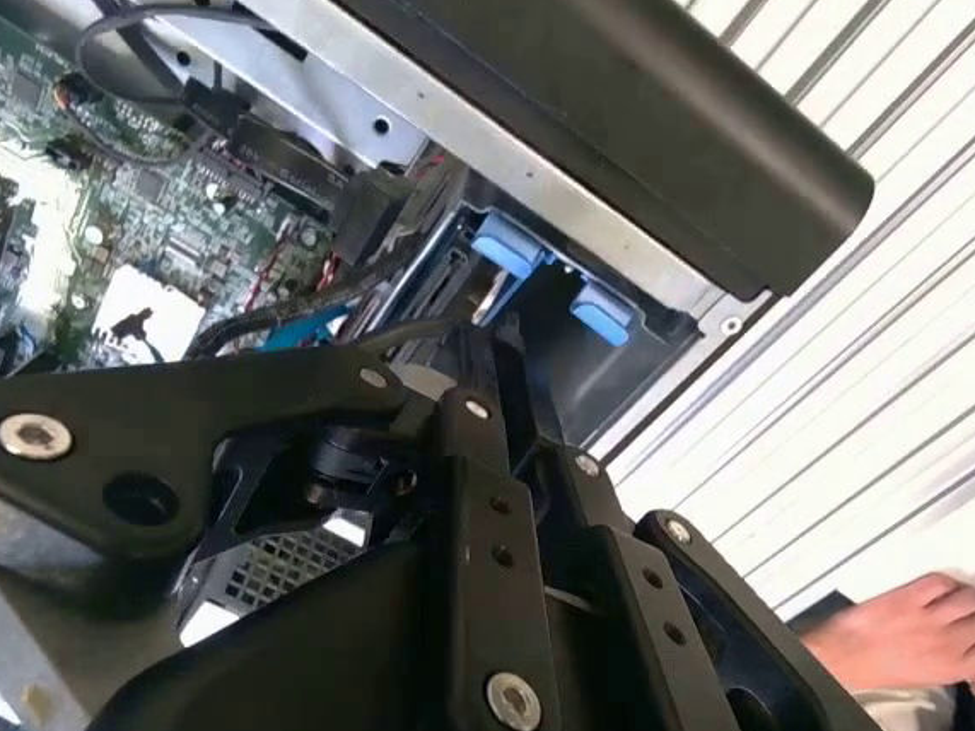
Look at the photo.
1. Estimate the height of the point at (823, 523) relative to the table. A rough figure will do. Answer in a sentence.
It's 0 inches up.
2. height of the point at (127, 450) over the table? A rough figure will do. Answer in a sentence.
Its height is 10 inches.
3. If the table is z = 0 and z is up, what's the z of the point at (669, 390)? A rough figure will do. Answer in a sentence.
Its height is 6 inches.
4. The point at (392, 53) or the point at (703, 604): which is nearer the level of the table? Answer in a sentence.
It's the point at (392, 53).
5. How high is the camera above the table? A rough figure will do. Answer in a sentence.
The camera is at 12 inches.
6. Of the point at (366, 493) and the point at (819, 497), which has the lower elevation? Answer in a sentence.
The point at (819, 497) is lower.
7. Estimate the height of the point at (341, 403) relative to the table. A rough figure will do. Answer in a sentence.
Its height is 9 inches.
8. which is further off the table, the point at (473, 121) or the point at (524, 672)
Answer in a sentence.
It's the point at (524, 672).
